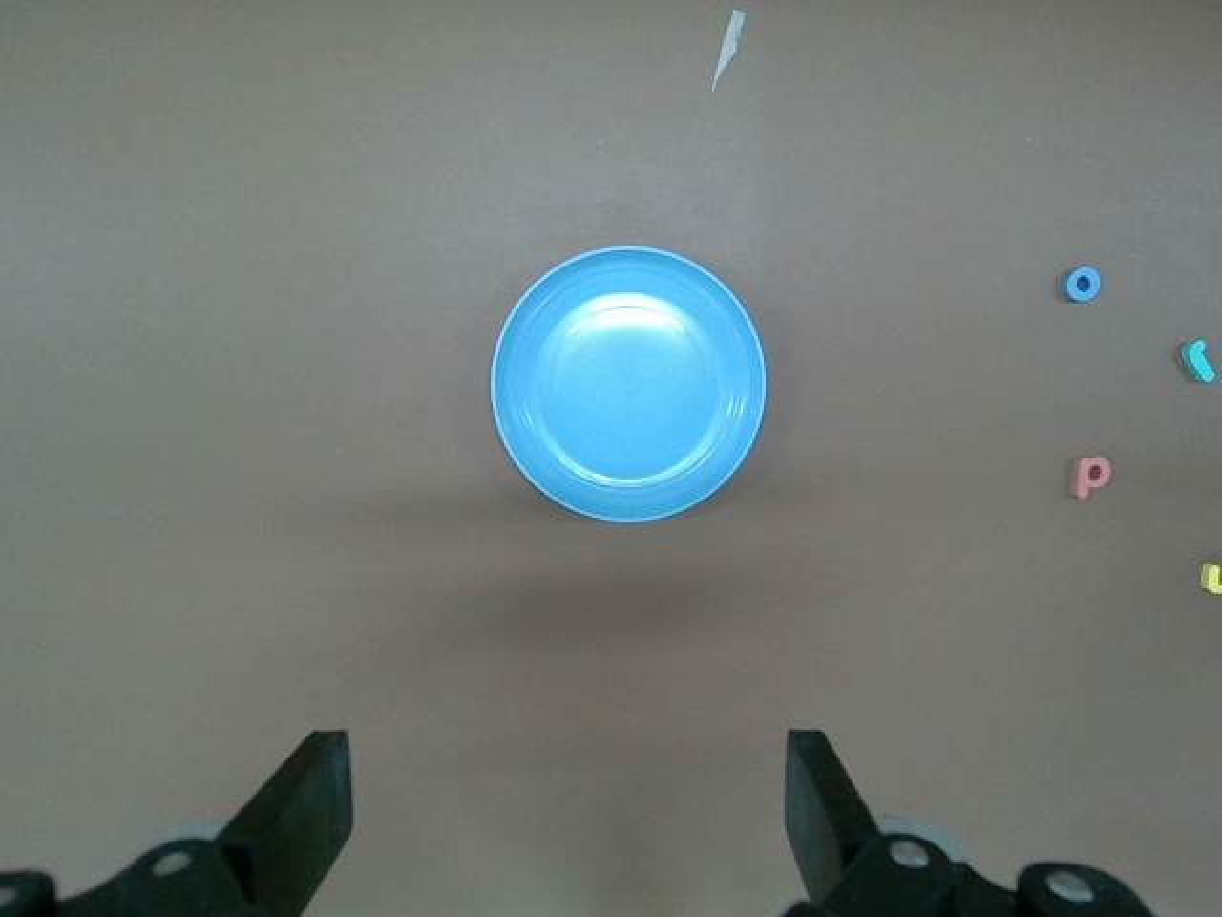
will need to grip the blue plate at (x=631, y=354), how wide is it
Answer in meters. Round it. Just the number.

0.20

